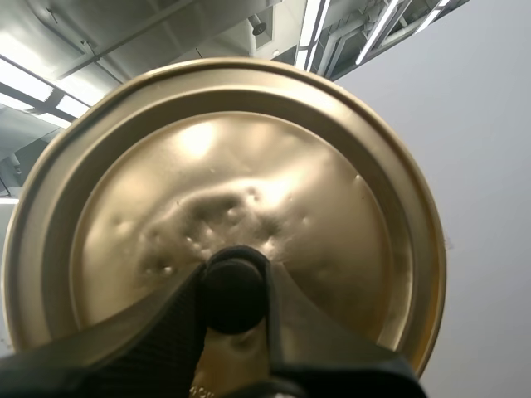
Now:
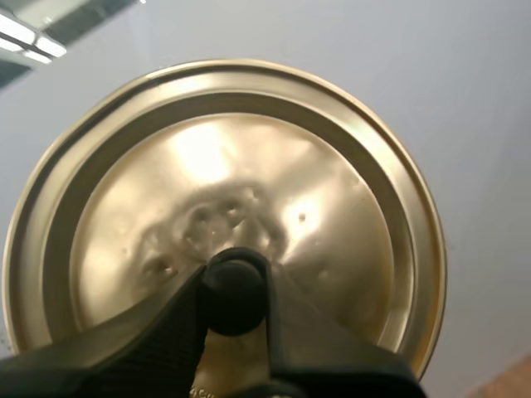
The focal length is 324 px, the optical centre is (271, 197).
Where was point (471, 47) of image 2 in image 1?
out of view
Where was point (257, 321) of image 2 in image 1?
on the gripper
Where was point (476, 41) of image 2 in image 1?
out of view
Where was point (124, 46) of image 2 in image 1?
hidden
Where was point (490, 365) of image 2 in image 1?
out of view
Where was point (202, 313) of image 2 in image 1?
on the gripper
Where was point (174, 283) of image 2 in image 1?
on the gripper
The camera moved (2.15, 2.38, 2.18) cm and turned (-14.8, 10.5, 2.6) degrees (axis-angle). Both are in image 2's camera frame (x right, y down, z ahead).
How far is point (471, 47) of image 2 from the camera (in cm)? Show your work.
Same point in image 1: out of view, so can't triangulate
Depth ≈ 42.6 cm
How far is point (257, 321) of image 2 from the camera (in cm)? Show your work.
Same point in image 1: it moves with the camera, so can't triangulate
Depth ≈ 11.6 cm
